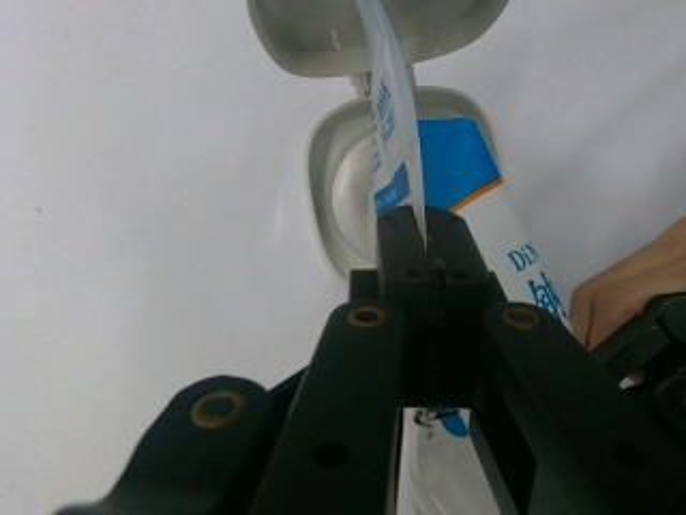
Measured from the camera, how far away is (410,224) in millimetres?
116

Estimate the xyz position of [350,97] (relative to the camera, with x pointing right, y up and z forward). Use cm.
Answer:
(0.5, 9.4, 27.4)

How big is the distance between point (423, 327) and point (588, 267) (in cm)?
22.4

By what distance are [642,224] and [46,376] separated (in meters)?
0.369

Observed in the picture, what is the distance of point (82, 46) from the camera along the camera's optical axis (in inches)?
11.17

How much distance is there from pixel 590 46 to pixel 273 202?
0.213 meters

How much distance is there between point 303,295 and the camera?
28.0cm

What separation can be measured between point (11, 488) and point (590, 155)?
0.399m

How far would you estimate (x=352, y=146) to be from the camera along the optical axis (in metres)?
0.191

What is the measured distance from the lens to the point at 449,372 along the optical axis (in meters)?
0.090

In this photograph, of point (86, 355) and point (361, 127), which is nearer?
point (361, 127)

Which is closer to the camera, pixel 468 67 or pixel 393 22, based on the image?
pixel 393 22

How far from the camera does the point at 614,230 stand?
0.268 metres

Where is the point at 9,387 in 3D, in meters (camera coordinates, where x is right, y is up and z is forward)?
(-0.196, -0.077, 0.292)

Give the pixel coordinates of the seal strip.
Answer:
[393, 129]

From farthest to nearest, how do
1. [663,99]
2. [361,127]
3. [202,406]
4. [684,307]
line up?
[663,99] > [361,127] > [684,307] > [202,406]

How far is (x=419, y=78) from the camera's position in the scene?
0.894 ft

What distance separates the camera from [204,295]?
284mm
